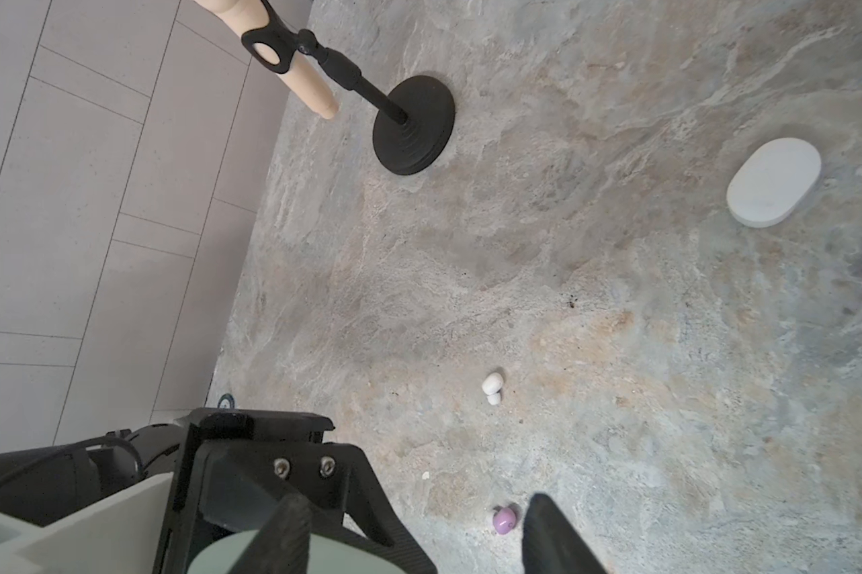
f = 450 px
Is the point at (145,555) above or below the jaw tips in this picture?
The point at (145,555) appears below the jaw tips in the picture.
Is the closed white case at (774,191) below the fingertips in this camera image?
No.
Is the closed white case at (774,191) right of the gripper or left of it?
Right, no doubt.
